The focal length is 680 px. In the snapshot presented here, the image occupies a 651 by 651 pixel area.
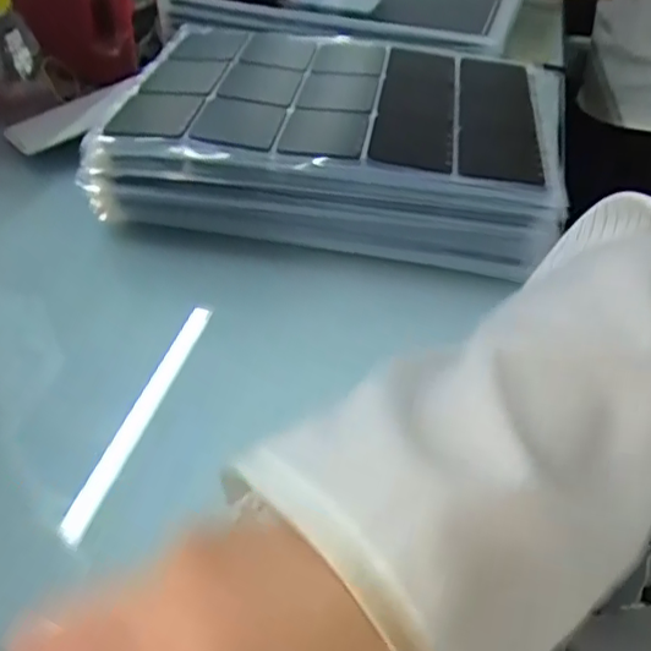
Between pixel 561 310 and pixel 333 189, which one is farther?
pixel 333 189

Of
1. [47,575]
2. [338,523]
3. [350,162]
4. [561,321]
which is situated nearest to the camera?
[338,523]

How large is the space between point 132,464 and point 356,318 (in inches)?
9.21

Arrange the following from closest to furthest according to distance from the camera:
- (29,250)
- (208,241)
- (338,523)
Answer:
(338,523) → (208,241) → (29,250)

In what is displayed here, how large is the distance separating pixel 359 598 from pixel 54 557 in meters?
0.459

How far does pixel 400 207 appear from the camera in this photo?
0.385 m

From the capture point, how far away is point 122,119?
1.373ft

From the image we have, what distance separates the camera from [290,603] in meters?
0.180

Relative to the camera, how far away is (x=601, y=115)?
103.4 cm

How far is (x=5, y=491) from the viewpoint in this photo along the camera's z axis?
53.8 cm

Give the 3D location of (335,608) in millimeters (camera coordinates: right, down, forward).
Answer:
(3, 75, 181)

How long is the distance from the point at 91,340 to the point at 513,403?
1.278 feet

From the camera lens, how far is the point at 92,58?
0.591m

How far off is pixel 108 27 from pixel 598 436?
55.6 cm

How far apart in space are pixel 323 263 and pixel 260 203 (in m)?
0.055

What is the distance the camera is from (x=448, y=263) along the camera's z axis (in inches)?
15.74

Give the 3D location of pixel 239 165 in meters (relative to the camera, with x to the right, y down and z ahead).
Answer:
(-0.050, -0.092, 0.394)

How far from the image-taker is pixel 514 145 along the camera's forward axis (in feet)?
1.548

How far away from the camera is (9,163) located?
0.480 meters

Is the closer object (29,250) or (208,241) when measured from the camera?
(208,241)

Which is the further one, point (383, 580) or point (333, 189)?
point (333, 189)

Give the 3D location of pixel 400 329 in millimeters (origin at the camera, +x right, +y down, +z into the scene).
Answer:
(50, 3, 450)

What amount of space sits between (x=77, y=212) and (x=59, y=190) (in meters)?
0.019
